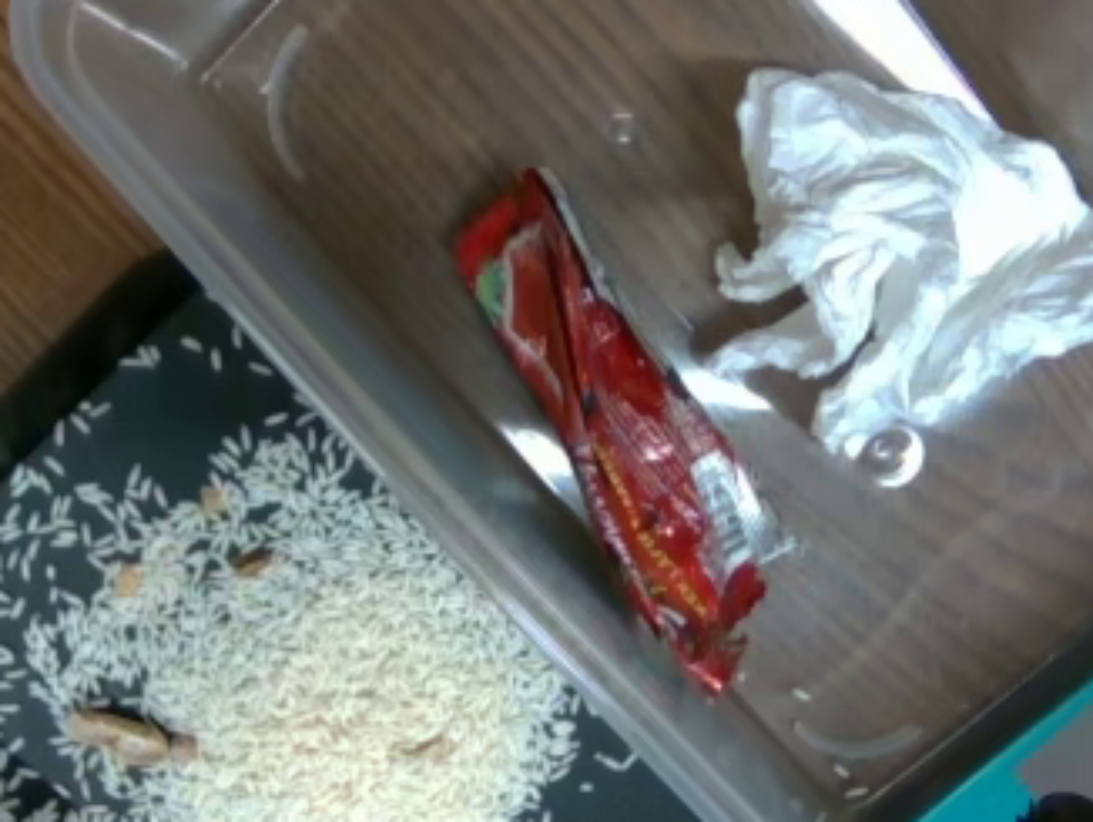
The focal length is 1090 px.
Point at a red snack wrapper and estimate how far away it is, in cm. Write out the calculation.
Position in the image: (682, 521)
Opposite edges: (503, 196), (735, 623)
Apparent size = √((735 - 503)² + (623 - 196)²) = 486 px
True size ≈ 12.8 cm
Distance = focal length × true size / apparent size = 1090 × 12.8 / 486 = 28.7 cm
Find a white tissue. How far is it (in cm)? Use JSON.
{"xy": [937, 236], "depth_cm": 24.4}
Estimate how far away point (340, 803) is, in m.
0.321
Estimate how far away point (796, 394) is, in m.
0.304
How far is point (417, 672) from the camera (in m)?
0.314
